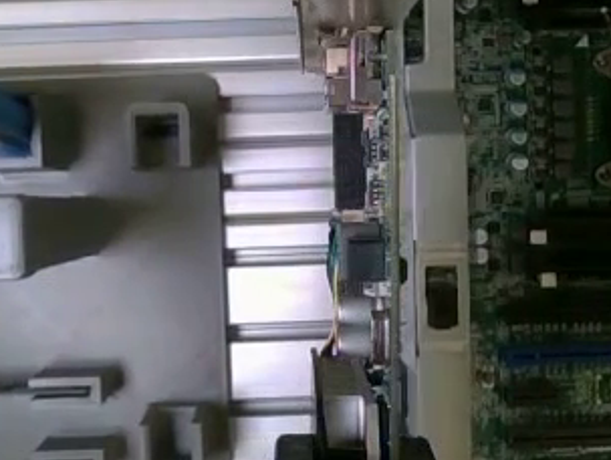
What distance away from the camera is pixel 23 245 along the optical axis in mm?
272

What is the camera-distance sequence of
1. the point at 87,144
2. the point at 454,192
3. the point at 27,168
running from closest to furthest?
the point at 454,192 → the point at 27,168 → the point at 87,144

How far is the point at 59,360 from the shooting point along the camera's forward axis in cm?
41.0

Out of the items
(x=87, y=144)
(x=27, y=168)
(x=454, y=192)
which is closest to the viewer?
(x=454, y=192)

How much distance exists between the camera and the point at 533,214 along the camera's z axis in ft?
1.290

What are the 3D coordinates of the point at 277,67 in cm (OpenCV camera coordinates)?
(-1.5, -8.4, 41.2)

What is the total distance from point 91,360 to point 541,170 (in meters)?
0.246

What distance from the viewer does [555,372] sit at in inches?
15.69

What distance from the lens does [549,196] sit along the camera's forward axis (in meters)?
0.393

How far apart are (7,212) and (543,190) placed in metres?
0.251

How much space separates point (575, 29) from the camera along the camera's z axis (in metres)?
0.390

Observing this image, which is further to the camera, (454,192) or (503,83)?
(503,83)

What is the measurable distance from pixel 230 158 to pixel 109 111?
0.066 metres

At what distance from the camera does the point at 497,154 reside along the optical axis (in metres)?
0.392

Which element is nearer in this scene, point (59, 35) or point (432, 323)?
point (432, 323)

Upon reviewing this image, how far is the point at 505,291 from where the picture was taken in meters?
0.395

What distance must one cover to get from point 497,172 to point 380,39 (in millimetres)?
246

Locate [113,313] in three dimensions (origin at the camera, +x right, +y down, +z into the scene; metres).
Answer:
(-0.098, 0.043, 0.410)

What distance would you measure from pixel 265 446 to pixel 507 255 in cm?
15.9

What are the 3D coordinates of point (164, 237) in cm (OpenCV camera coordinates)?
(-7.2, 0.4, 40.9)

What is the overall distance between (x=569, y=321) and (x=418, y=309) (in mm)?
179

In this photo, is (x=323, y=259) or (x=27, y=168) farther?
(x=323, y=259)

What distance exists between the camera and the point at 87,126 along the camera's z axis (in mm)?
404
